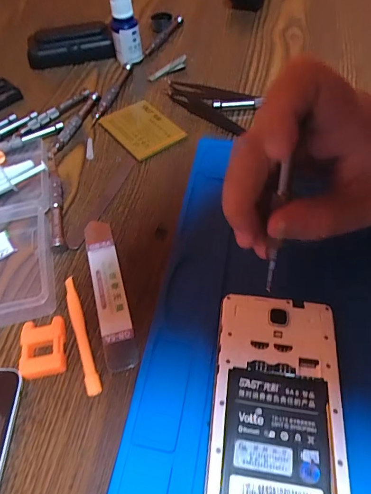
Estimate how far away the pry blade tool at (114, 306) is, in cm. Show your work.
Opposite edges: (98, 221), (123, 370)
Physical size across the view ≈ 10.6 cm
Size in the image = √((123 - 98)² + (370 - 221)²) = 151 px
Focal length ≈ 350 px
Depth = focal length × physical size / size in the image = 350 × 10.6 / 151 = 24.6 cm
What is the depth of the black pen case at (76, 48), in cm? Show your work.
Opposite edges: (27, 51), (112, 38)
Physical size across the view ≈ 10.1 cm
Size in the image = √((112 - 27)² + (51 - 38)²) = 86 px
Depth = focal length × physical size / size in the image = 350 × 10.1 / 86 = 41.1 cm
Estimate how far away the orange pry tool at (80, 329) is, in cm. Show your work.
Opposite edges: (69, 276), (95, 396)
Physical size across the view ≈ 7.9 cm
Size in the image = √((95 - 69)² + (396 - 276)²) = 123 px
Depth = focal length × physical size / size in the image = 350 × 7.9 / 123 = 22.5 cm
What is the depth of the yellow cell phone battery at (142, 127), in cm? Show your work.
Opposite edges: (99, 121), (186, 136)
Physical size across the view ≈ 8.6 cm
Size in the image = √((186 - 99)² + (136 - 121)²) = 88 px
Depth = focal length × physical size / size in the image = 350 × 8.6 / 88 = 34.2 cm
